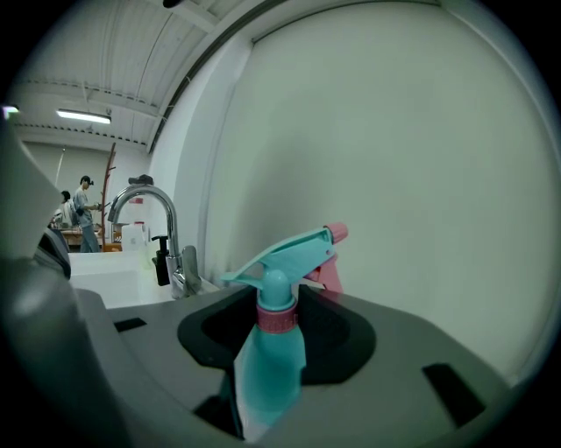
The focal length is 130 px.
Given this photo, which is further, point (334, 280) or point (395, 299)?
point (395, 299)

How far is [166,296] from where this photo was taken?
240mm

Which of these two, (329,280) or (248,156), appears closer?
(329,280)

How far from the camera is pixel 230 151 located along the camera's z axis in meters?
0.49

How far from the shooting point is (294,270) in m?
0.09

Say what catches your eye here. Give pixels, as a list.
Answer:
- bottle [271, 360]

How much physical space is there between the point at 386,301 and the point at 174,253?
1.527 feet

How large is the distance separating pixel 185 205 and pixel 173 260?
322 millimetres

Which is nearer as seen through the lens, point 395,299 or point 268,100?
point 395,299

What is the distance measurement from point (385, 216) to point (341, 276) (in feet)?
0.49

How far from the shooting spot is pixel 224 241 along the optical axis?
46.2 cm

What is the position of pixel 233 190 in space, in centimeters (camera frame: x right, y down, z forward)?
(-17.1, -11.1, 45.3)

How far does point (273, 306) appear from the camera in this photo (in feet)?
0.28

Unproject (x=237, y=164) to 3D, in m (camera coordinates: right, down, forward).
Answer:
(-0.159, -0.207, 0.452)

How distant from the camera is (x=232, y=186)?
45.8 cm

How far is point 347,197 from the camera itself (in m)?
0.26

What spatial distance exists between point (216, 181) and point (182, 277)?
1.398ft

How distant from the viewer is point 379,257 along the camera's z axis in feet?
0.71
